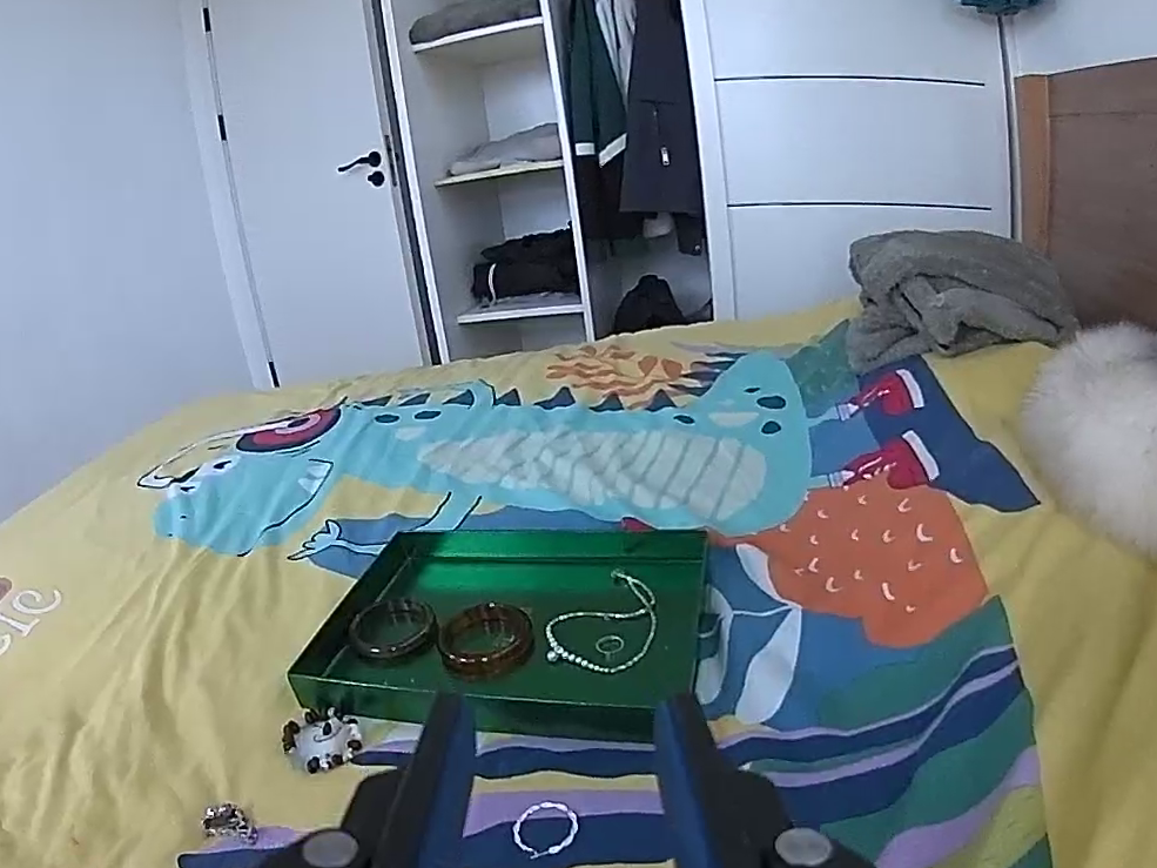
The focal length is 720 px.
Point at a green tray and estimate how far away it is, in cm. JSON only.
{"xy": [539, 570], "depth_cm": 65.7}
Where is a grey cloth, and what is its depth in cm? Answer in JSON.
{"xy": [937, 289], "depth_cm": 77.2}
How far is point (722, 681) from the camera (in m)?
0.485
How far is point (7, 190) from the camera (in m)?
1.527
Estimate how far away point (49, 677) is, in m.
0.591
